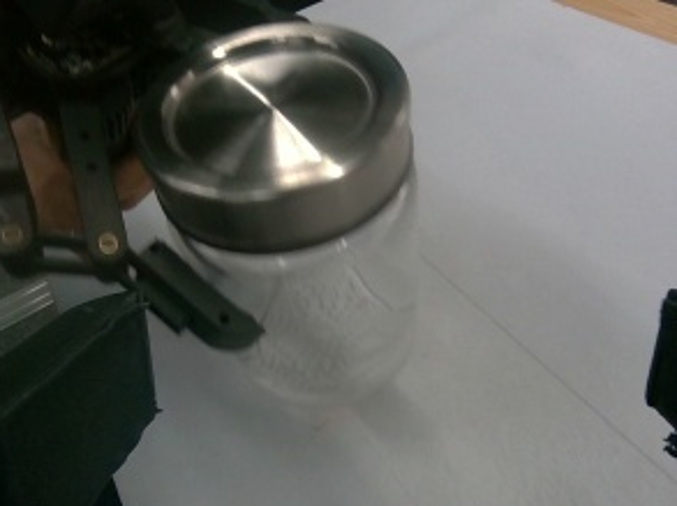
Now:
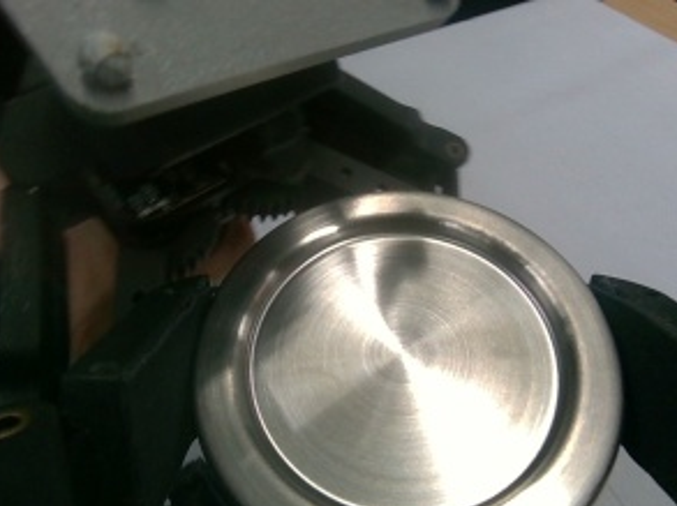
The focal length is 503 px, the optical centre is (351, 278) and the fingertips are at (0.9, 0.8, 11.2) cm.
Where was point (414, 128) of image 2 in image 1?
[265, 8]
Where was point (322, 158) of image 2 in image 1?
[200, 35]
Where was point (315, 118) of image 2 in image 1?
[188, 9]
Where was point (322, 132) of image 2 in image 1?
[197, 19]
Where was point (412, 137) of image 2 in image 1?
[264, 15]
